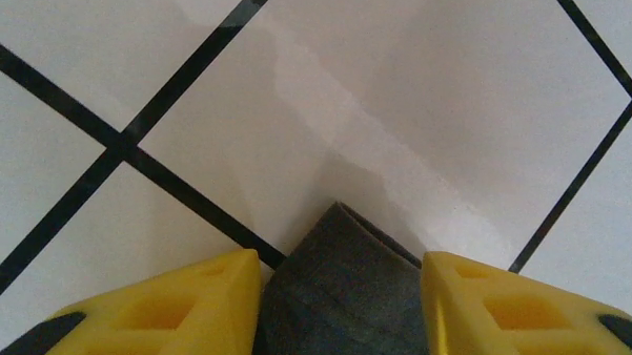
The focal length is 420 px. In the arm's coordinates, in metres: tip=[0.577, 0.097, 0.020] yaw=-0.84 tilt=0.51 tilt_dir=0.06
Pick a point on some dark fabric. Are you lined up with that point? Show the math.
Dark fabric: at (342, 327)
Going straight down, the gripper lands at: (339, 268)
Gap right in the picture ≈ 0.000 m
Gap up in the picture ≈ -0.015 m
Picture right, in the arm's axes = (cos(yaw), sin(yaw)) = (cos(-0.84), sin(-0.84)) = (0.667, -0.745)
Picture up, in the arm's axes = (-sin(yaw), cos(yaw)) = (0.745, 0.667)
Move = gap right × picture right + gap up × picture up = 0.000 × (0.667, -0.745) + (-0.015) × (0.745, 0.667) = (-0.011, -0.010) m
Target = tip + move = (0.577, 0.097) + (-0.011, -0.010) = (0.566, 0.087) m
Distance to move = √((-0.011)² + (-0.010)²) = 0.015 m
Lined up (within 0.02 m)? 0.015 < 0.02, so yes
